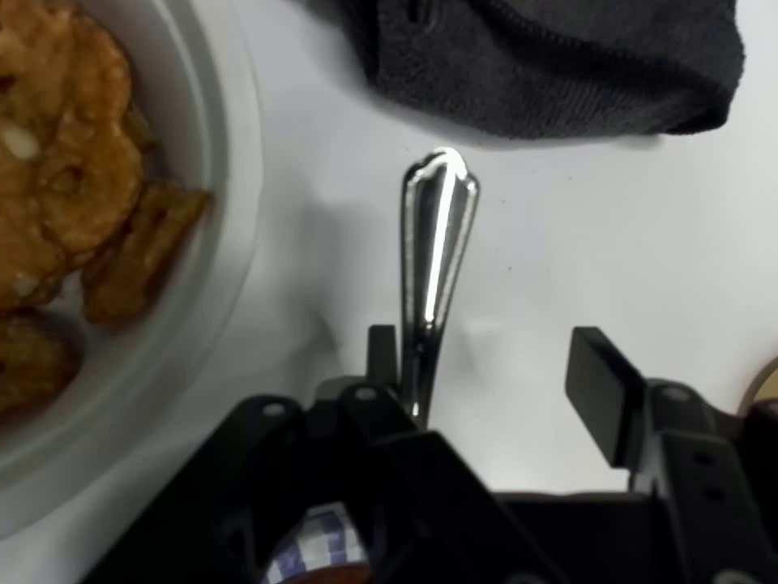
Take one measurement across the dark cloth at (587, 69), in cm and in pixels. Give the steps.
True span ≈ 11.8 cm
Endpoints: (365, 69), (742, 69)
Apparent span = 742 - 365 = 377 px
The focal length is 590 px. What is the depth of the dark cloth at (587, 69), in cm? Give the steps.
Distance = focal length · true span / apparent span = 590 · 11.8 / 377 = 18.5 cm
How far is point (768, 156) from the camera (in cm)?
24.7
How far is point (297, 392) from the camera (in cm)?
18.4
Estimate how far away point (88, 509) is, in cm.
16.6
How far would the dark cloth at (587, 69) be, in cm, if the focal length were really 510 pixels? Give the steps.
Distance = focal length · true span / apparent span = 510 · 11.8 / 377 = 16.0 cm
